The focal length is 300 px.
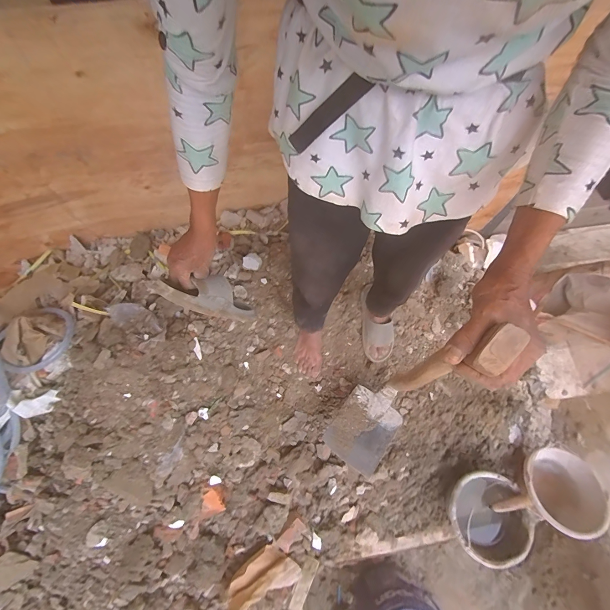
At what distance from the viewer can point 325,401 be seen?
101.5cm

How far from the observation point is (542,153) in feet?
1.04

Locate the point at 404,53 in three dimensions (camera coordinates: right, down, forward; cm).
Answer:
(8.0, -20.2, 24.0)

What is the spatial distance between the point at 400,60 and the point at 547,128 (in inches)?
7.57

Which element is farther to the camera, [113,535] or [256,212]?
[256,212]

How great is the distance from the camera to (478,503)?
1007mm

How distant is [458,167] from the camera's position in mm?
378

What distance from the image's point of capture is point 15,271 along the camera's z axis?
112.7 cm

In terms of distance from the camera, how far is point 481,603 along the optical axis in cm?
117.6

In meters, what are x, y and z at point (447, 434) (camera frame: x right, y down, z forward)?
(0.512, 0.466, 1.074)

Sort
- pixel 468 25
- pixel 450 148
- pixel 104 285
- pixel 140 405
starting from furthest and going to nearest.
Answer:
1. pixel 104 285
2. pixel 140 405
3. pixel 450 148
4. pixel 468 25

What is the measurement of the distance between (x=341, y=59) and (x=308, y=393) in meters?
0.89

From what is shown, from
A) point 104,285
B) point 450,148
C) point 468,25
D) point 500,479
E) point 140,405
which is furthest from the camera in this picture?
point 104,285

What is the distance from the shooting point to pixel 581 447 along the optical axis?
131.9 cm

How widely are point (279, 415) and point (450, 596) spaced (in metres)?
1.04

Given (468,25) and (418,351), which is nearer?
(468,25)

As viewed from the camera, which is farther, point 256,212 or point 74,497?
point 256,212

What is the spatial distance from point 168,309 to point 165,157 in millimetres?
485

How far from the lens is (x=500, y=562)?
0.90 metres

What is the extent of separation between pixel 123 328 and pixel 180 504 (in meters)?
0.54

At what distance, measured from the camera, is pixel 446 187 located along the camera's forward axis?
0.41 metres

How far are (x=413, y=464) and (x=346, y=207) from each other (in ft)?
3.14

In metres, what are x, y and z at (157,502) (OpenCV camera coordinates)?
(-0.428, 0.574, 0.871)
